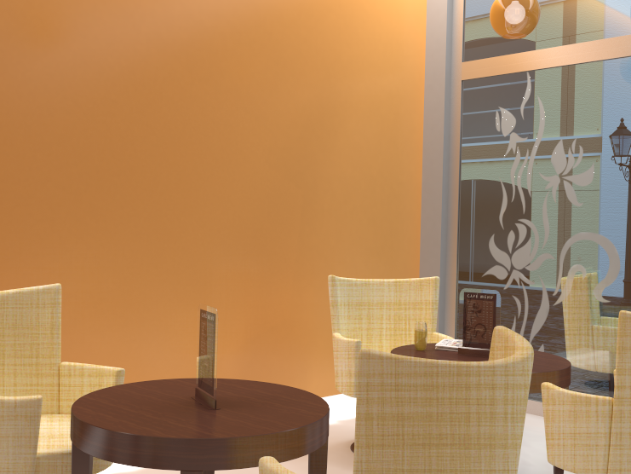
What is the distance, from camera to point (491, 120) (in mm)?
5807

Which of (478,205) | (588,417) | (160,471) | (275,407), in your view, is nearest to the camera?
(275,407)

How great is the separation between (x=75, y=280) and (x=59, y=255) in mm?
164

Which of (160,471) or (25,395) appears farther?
(160,471)

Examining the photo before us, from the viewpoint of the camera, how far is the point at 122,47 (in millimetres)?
4168

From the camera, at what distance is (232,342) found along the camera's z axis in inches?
189

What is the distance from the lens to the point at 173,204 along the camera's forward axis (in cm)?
444

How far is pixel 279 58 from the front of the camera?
16.4ft

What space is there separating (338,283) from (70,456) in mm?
2216

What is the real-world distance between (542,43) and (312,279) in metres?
2.40

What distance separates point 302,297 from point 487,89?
2184 mm

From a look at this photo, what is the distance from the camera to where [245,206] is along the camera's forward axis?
15.9 feet

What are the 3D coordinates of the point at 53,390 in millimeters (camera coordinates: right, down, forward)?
(-1137, 663, 3250)

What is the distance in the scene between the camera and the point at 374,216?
18.8ft

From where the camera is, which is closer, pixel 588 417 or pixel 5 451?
pixel 5 451

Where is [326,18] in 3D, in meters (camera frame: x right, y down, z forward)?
(0.08, -1.54, 5.32)

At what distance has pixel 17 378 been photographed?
3.19 meters

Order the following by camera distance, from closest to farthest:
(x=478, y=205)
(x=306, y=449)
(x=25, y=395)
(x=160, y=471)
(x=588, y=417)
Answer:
(x=306, y=449), (x=588, y=417), (x=25, y=395), (x=160, y=471), (x=478, y=205)

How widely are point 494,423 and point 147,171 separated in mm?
2955

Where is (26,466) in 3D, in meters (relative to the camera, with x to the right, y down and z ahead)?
(-1.01, 0.80, 2.62)

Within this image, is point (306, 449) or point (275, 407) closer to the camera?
point (306, 449)

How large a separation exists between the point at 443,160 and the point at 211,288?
2326 millimetres

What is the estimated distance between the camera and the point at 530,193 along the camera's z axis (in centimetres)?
557
